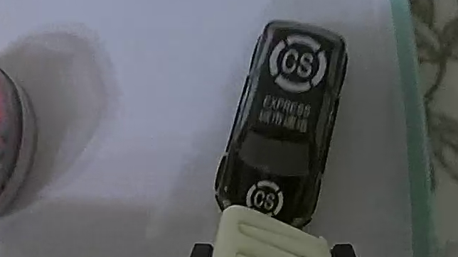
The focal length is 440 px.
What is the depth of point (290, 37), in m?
0.14
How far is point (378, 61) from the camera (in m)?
0.17
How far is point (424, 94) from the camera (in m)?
0.17
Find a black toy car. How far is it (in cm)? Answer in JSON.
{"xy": [273, 162], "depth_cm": 13.3}
